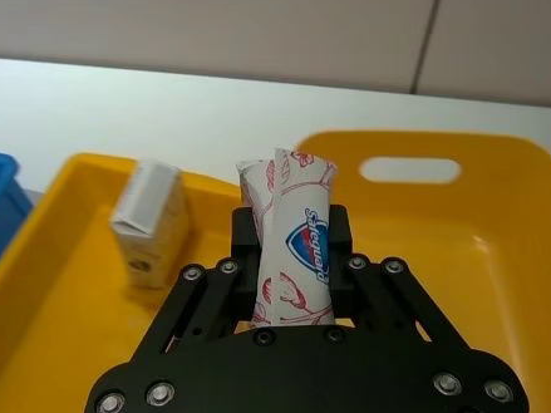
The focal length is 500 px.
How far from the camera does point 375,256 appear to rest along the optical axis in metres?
0.451

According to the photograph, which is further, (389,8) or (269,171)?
(389,8)

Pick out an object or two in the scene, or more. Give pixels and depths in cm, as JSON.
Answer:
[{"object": "round logo", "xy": [294, 239], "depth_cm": 16.2}]

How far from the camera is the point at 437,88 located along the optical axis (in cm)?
54.0

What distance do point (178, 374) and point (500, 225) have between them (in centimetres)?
39.4

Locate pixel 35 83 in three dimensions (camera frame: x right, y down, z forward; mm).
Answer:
(-289, -148, 580)

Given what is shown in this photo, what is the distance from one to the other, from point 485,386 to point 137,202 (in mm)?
282

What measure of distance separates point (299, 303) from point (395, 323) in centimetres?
3.0

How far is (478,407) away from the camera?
0.105m

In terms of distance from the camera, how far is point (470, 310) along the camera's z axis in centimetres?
42.7

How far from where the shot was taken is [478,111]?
0.549 m

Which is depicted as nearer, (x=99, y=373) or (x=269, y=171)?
(x=269, y=171)

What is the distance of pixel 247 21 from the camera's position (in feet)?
1.660

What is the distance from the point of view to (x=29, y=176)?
50.5 cm

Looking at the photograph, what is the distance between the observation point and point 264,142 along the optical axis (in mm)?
529

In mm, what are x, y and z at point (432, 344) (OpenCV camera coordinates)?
(37, 32, 119)

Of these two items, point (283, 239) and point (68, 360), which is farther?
point (68, 360)

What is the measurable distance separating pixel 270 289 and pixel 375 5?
0.392 meters
